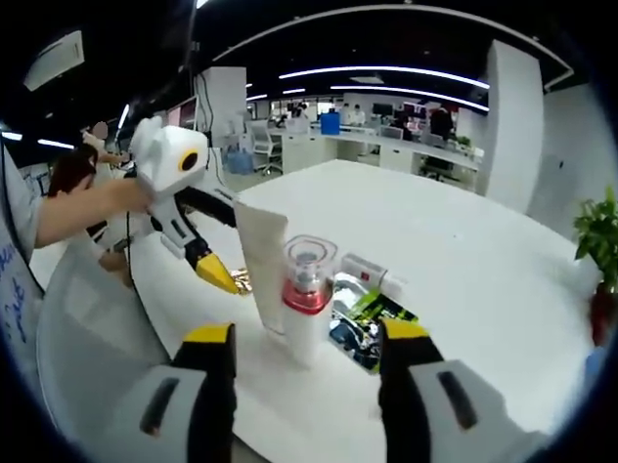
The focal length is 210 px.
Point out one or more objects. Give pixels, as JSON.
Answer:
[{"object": "clear-capped pump bottle", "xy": [307, 291]}]

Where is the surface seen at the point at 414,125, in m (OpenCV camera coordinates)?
(2.019, -2.034, 3.191)

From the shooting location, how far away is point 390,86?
13.699 ft

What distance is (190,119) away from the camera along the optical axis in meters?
0.52

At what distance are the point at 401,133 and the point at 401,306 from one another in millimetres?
3319

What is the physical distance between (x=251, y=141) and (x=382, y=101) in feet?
12.11

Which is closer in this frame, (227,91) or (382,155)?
(382,155)

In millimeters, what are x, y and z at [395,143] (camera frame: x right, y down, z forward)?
(1139, -1163, 2356)

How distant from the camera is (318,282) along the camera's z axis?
5.91 inches

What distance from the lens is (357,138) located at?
2.41 metres

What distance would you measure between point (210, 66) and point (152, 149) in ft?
15.96

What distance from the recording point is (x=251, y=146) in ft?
10.68

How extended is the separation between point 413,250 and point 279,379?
1.196ft

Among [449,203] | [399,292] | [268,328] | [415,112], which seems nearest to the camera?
[268,328]

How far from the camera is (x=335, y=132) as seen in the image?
8.781 ft

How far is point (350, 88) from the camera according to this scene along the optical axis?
15.144 ft

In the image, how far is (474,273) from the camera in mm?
330

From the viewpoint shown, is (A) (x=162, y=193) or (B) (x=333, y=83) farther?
(B) (x=333, y=83)
